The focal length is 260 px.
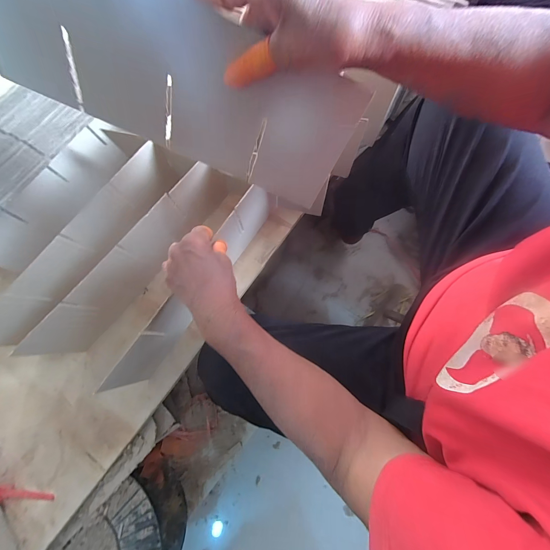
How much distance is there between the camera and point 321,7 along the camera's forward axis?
0.188 meters

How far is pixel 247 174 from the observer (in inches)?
12.60

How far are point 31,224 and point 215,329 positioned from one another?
444mm

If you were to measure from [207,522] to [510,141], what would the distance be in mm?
979

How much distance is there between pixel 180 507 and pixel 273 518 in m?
0.346

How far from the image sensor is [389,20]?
195 millimetres

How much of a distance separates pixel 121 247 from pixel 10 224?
249mm

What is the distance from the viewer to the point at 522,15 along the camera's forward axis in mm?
211

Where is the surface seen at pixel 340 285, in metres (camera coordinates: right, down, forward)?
(0.202, 0.031, 0.818)

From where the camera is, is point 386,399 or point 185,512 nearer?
point 386,399

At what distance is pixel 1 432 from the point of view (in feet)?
1.350

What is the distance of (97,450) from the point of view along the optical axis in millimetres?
406

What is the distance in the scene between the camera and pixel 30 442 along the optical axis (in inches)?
16.05

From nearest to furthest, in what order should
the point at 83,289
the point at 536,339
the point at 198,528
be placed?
the point at 536,339, the point at 83,289, the point at 198,528

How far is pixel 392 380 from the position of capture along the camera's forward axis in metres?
0.325

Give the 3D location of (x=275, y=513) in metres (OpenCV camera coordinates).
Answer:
(0.001, 0.620, 0.687)

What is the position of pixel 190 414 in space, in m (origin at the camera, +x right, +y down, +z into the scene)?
(-0.158, 0.259, 0.491)

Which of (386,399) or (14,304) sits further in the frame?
(14,304)

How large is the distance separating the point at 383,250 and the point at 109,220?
72.5 cm

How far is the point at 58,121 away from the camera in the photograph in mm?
397

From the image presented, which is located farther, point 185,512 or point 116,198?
point 185,512

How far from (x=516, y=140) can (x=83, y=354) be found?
27.66 inches

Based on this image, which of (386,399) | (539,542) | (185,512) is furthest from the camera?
(185,512)
